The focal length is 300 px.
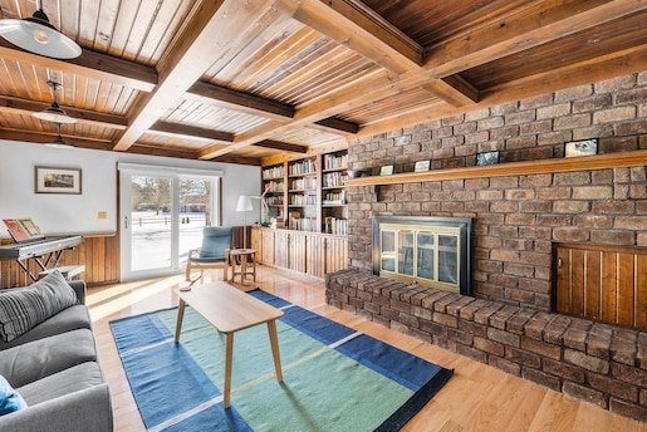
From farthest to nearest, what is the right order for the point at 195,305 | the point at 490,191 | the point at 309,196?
the point at 309,196
the point at 490,191
the point at 195,305

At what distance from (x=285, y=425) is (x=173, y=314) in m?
2.13

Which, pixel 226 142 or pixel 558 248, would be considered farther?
pixel 226 142

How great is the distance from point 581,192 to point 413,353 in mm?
1801

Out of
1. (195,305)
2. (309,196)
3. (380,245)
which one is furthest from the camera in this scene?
(309,196)

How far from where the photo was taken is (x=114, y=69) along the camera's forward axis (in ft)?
6.58

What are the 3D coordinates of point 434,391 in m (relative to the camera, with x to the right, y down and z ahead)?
(0.72, 1.16, 2.06)

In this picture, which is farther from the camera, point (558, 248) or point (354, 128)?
point (354, 128)

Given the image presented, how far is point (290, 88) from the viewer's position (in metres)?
2.64

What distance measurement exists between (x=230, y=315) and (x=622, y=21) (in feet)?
9.73

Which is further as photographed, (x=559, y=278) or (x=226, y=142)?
(x=226, y=142)

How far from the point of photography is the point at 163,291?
4.09 m

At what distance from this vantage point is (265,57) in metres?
2.09

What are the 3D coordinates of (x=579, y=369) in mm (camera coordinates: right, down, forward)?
(1637, 993, 2087)

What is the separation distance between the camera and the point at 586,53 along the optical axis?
7.23 feet

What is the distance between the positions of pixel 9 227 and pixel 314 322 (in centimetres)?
356

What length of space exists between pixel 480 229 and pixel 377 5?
218 centimetres

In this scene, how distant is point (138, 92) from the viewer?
270 centimetres

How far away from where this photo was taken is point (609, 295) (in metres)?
2.41

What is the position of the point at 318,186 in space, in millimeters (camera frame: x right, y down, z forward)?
(-120, -501, 5038)

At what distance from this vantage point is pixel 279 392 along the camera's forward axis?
1.97 meters

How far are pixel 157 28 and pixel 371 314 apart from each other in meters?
3.05

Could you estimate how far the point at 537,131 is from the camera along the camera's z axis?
266 cm
